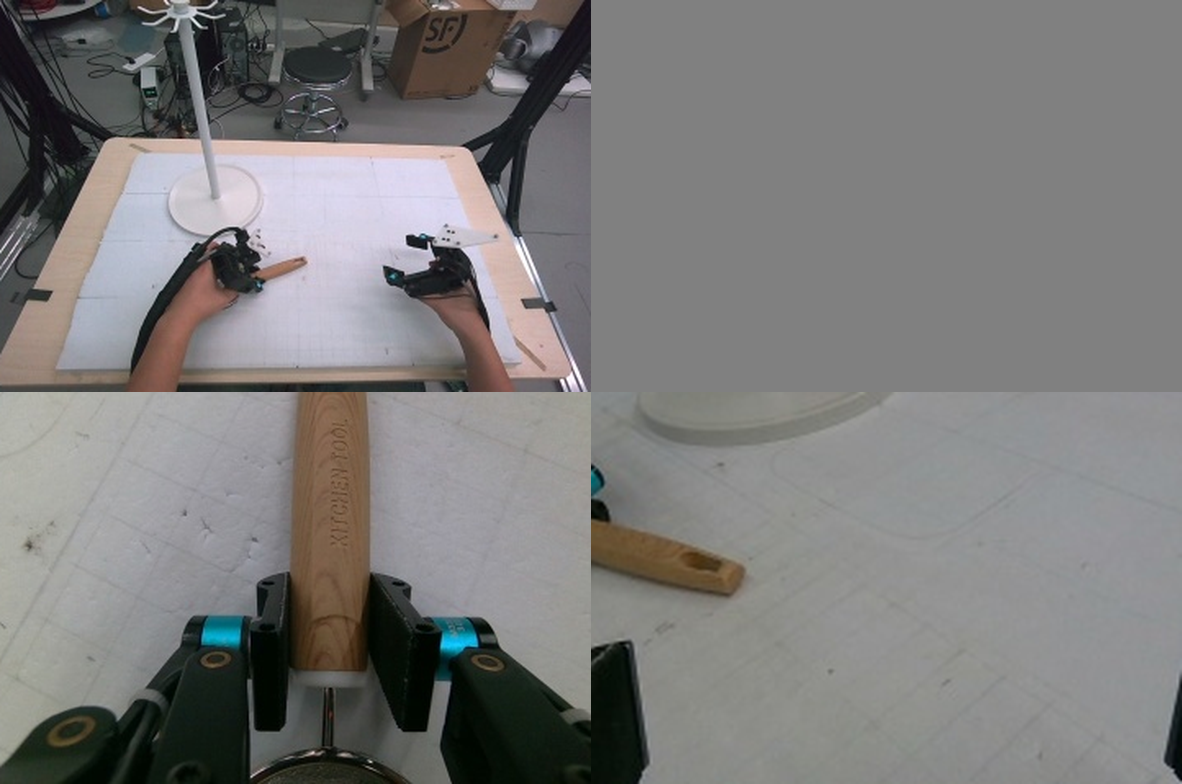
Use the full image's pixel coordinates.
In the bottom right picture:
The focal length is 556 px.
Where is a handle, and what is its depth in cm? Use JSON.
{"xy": [643, 553], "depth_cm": 26.5}
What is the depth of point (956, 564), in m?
0.25
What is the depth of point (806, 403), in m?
0.37
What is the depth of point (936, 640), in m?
0.22
